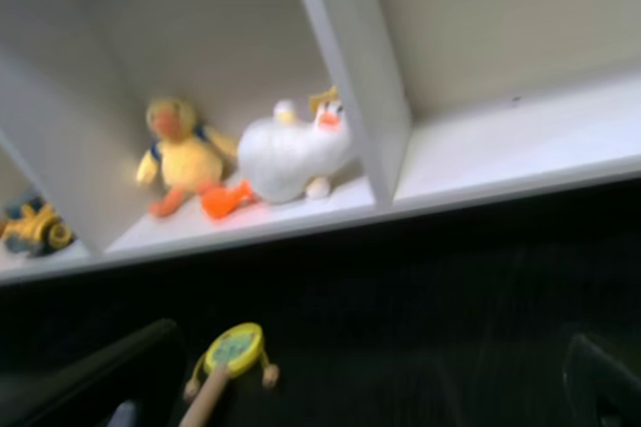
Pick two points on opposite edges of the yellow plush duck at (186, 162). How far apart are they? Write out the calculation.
Physical size ≈ 10.6 cm
Edges: (179, 205), (195, 112)
Size in the image = √((195 − 179)² + (205 − 112)²) = 94 px
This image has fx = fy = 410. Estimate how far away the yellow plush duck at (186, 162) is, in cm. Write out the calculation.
Depth = focal length × physical size / size in the image = 410 × 10.6 / 94 = 46.2 cm
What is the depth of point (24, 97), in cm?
36.6
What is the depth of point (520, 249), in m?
0.36
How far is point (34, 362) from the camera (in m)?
0.47
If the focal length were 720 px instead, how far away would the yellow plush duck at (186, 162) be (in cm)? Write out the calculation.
Depth = focal length × physical size / size in the image = 720 × 10.6 / 94 = 81.2 cm
